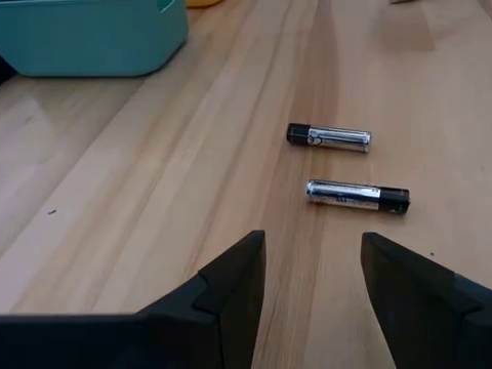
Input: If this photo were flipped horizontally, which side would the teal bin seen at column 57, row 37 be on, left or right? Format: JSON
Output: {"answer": "right"}
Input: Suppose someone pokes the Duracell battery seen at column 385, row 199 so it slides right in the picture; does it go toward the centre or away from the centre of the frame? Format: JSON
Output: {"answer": "away from the centre"}
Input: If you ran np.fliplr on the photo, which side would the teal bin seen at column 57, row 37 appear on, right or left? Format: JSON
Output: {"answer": "right"}
